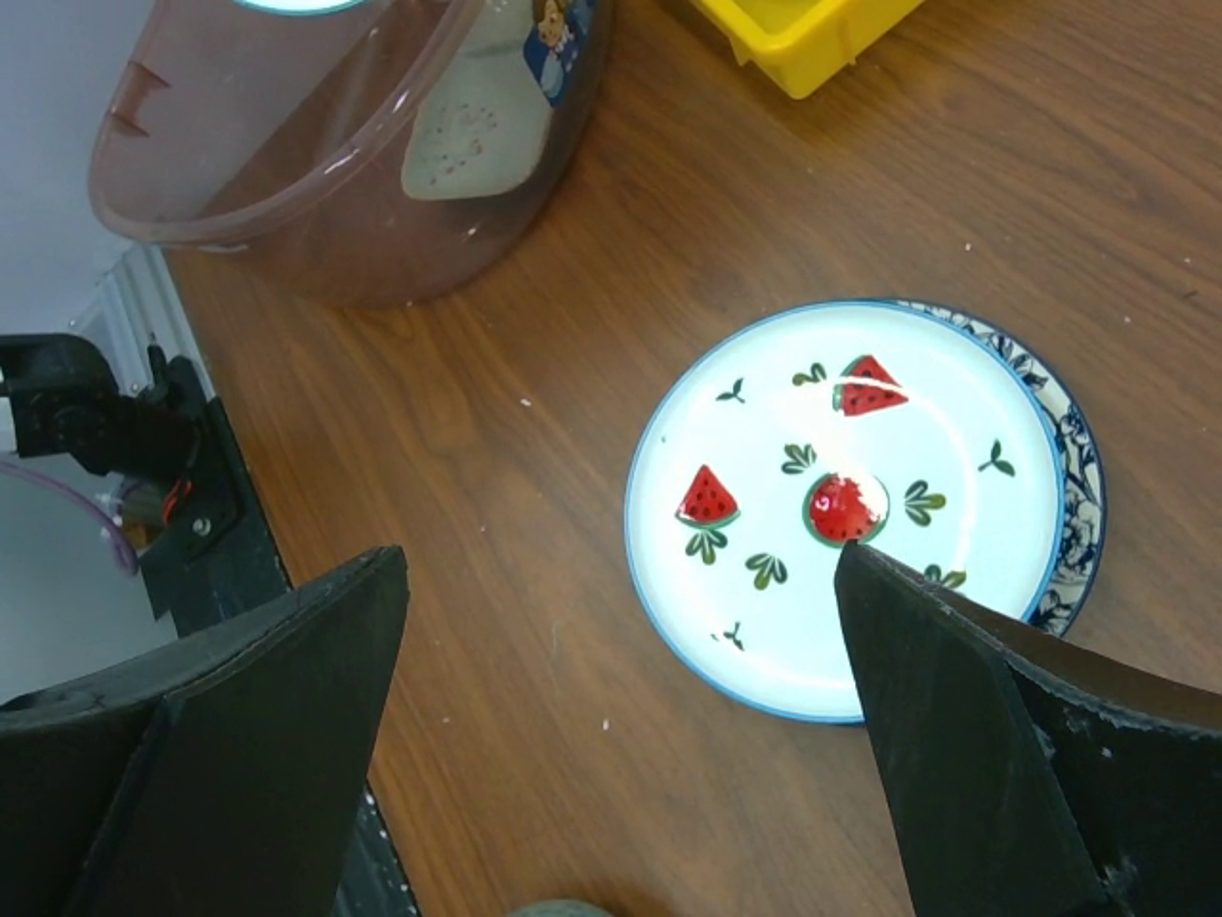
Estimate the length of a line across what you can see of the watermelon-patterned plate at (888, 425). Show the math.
Actual size ~ 22.3 cm
Opposite edges: (641, 594), (1074, 404)
Size in pixels = sqrt((1074 - 641)**2 + (594 - 404)**2) = 473 px
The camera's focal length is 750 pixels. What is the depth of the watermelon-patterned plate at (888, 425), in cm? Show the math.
Distance from the camera = focal length * actual size / size in pixels = 750 * 22.3 / 473 = 35.4 cm
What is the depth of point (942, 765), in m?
0.100
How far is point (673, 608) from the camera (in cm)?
38.0
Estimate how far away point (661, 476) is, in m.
0.407
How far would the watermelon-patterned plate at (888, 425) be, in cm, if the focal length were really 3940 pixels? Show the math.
Distance from the camera = focal length * actual size / size in pixels = 3940 * 22.3 / 473 = 185.8 cm
